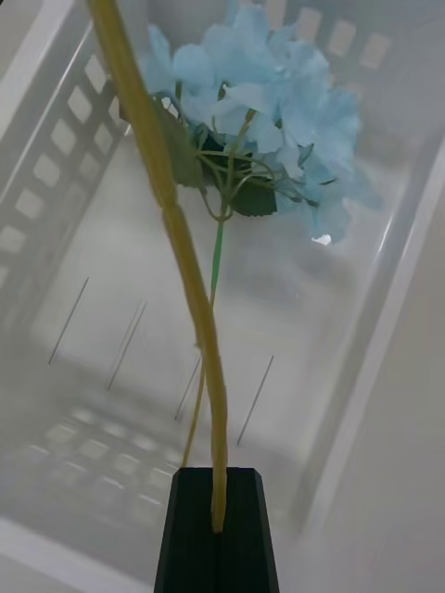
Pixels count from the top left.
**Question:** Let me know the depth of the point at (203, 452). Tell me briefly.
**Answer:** 0.276 m from the camera.

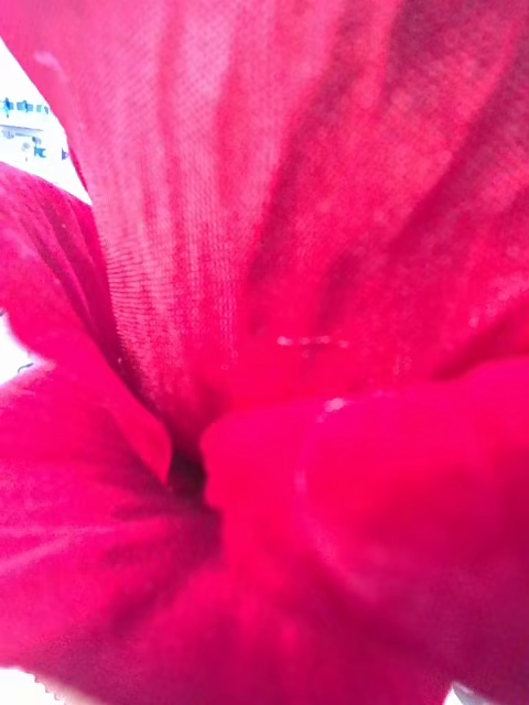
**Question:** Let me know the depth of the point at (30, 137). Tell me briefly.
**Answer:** 4.473 m from the camera.

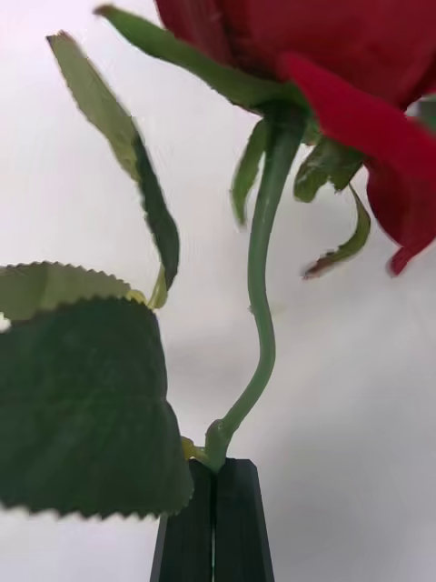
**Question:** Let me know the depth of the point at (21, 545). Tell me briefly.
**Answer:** 0.171 m from the camera.

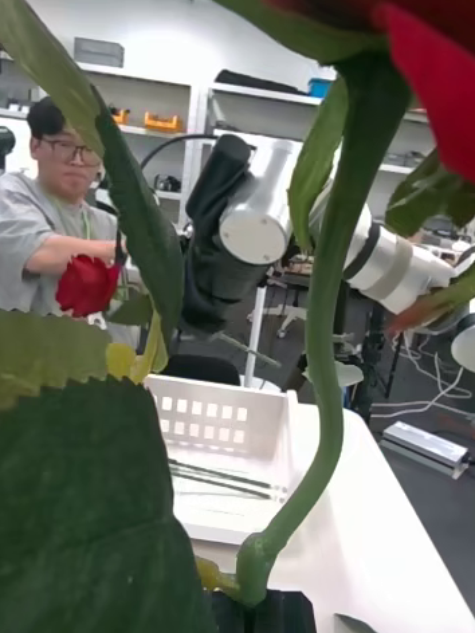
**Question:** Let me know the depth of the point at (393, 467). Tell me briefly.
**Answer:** 2.376 m from the camera.

